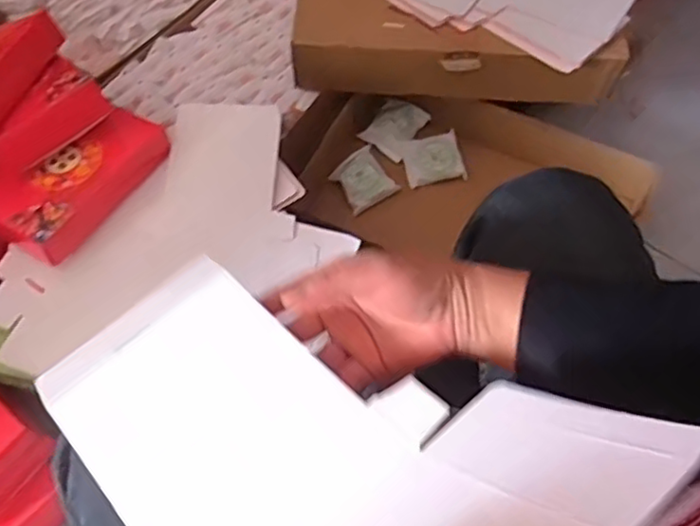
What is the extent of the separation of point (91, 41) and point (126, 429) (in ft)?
3.077

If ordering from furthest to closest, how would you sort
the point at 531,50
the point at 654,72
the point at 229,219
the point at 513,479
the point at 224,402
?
the point at 654,72 → the point at 531,50 → the point at 229,219 → the point at 224,402 → the point at 513,479

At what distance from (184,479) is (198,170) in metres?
0.493

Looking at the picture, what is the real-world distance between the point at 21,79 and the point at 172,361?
1.657 ft

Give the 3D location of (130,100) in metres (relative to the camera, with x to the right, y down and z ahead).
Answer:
(-0.340, -0.252, 1.008)

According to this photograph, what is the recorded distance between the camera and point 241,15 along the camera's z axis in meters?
1.097

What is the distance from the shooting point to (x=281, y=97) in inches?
40.06

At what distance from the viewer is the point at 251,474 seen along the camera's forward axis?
1.109 ft

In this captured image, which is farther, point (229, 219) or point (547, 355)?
point (229, 219)

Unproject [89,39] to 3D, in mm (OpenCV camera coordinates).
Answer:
(-442, -380, 1105)

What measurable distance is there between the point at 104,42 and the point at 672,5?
3.495ft

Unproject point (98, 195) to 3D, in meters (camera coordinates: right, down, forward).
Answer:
(-0.273, -0.074, 0.706)

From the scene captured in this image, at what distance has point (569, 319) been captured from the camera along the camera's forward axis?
1.230 ft

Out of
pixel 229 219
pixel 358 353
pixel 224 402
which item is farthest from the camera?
pixel 229 219

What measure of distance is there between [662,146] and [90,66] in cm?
95.1

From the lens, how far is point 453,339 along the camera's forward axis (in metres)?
0.389

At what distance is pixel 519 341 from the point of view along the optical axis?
0.373 m

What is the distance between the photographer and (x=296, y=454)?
1.117 ft

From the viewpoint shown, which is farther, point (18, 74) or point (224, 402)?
point (18, 74)

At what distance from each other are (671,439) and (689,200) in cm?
96.4

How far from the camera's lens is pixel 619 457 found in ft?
0.799

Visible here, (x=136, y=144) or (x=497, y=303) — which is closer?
(x=497, y=303)

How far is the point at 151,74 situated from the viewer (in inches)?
40.24
